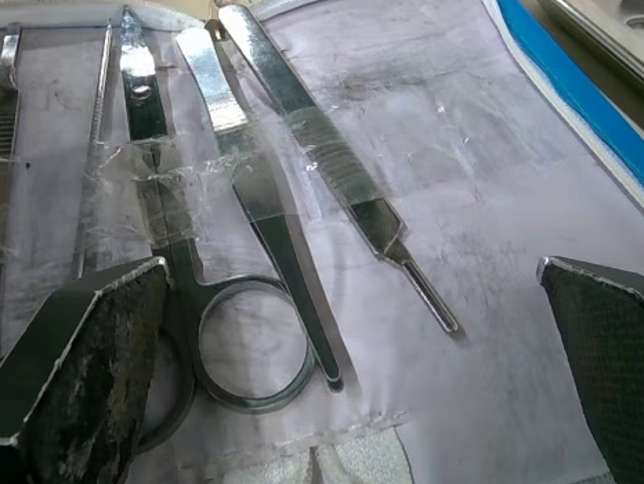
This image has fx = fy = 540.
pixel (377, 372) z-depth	9 centimetres
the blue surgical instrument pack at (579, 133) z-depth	12 centimetres
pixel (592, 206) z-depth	11 centimetres
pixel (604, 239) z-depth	11 centimetres
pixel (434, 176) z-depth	12 centimetres
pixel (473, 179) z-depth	12 centimetres
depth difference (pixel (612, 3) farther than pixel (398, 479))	10 centimetres
